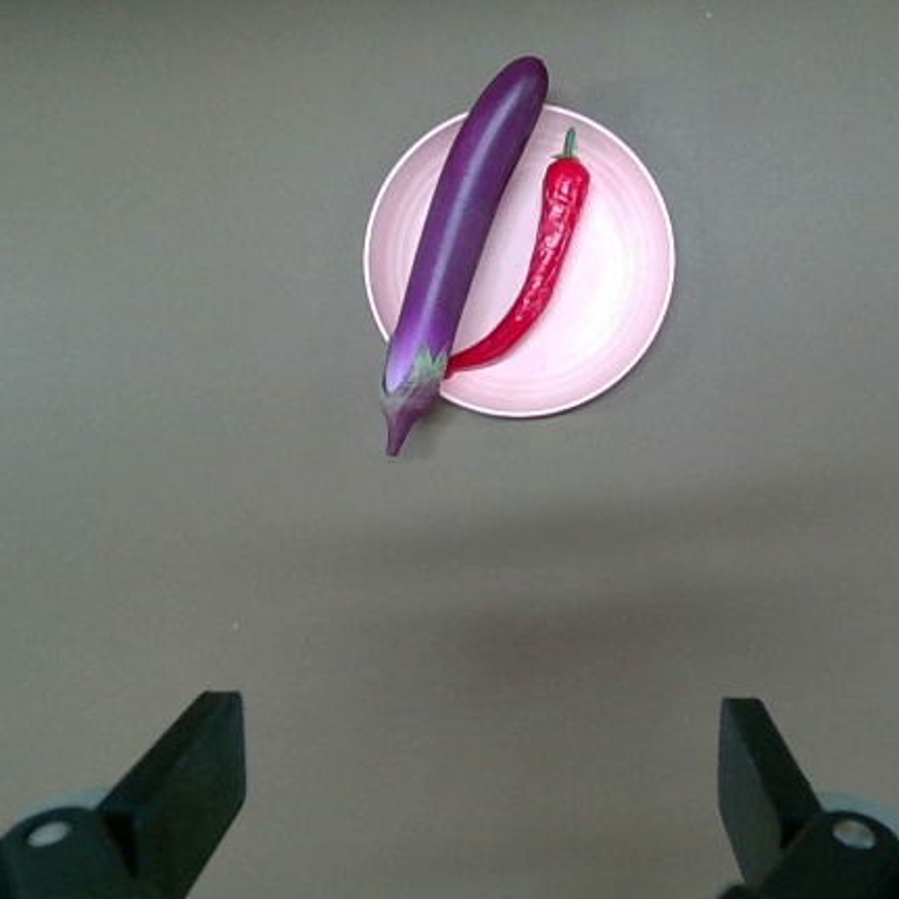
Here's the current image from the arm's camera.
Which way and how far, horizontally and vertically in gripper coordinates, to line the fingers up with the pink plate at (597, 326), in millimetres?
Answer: To center the pink plate at (597, 326) on the tool axis, the gripper moves 49 millimetres right and 83 millimetres up.
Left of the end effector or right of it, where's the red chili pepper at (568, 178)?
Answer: Right, as far as I can tell.
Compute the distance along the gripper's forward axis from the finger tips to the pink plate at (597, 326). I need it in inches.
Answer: About 14.6 inches, forward only.
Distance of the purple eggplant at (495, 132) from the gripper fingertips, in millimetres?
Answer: The fingertips are 384 millimetres from the purple eggplant at (495, 132).
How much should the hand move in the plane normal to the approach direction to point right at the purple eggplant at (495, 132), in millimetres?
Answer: The alignment correction needed for the purple eggplant at (495, 132) in the tool frame is 14 millimetres left and 196 millimetres up.
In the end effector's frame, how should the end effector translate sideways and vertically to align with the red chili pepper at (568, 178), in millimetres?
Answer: The sideways and vertical offset from the gripper's axis to the red chili pepper at (568, 178) is 30 millimetres right and 174 millimetres up.
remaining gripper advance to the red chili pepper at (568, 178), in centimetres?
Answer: Still 35.6 centimetres.
